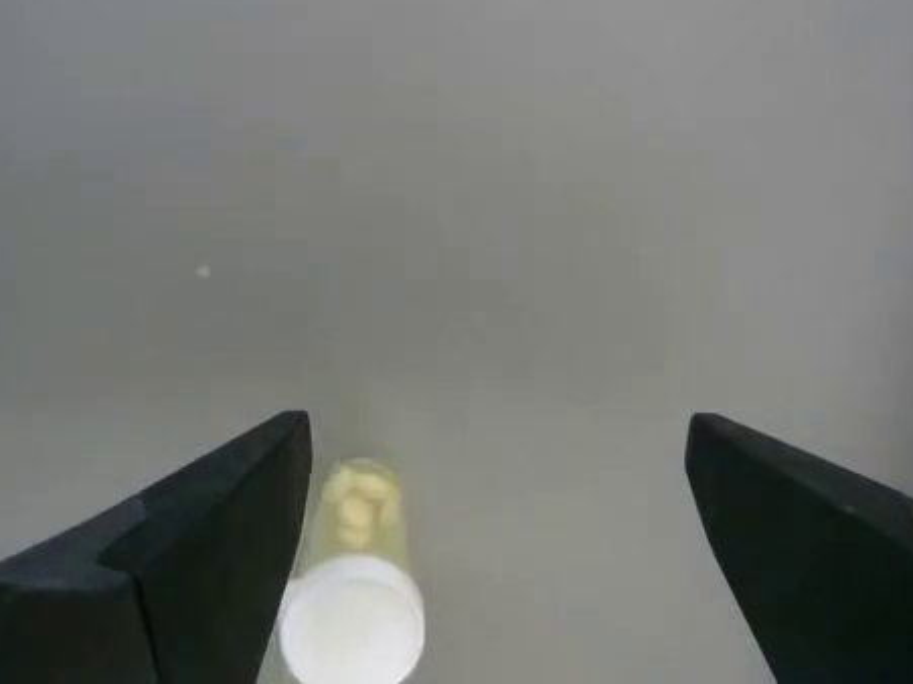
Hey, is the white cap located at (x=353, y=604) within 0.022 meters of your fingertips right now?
No.
